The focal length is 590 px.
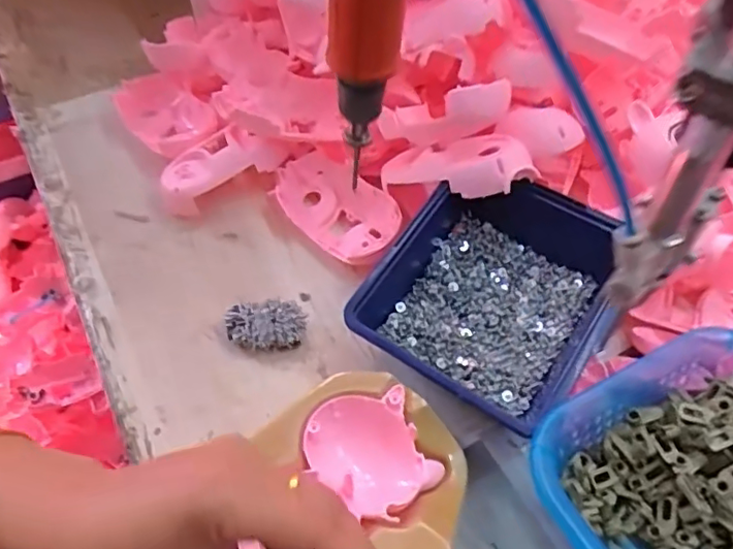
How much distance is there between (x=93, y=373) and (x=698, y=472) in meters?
0.707

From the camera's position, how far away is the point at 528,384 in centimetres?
39.0

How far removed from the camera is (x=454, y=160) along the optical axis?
0.431 metres

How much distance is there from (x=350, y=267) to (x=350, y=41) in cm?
23.4

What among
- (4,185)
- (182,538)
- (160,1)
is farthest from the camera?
(4,185)

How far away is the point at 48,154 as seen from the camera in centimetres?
53.3

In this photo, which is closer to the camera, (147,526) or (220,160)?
(147,526)

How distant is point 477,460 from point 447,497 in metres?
0.052

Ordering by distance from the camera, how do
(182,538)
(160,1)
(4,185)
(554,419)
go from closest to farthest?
(182,538) < (554,419) < (160,1) < (4,185)

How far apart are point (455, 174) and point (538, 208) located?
70 mm

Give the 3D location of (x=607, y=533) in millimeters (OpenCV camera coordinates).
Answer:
(139, 149, 342)

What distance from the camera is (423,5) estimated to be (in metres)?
0.435

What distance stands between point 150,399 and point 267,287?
120 mm

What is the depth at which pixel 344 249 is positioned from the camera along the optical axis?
18.80 inches

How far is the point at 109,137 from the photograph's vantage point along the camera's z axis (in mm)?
553

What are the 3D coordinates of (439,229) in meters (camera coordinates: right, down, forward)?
(0.055, -0.034, 0.448)

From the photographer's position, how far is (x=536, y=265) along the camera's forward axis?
0.440 m

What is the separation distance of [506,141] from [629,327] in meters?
0.160

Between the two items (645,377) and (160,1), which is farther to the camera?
(160,1)

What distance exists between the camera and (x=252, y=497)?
22.3 cm

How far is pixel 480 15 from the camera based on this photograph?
438 millimetres

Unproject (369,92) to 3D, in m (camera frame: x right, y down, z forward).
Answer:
(0.001, -0.085, 0.278)

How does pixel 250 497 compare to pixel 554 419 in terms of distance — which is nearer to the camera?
pixel 250 497
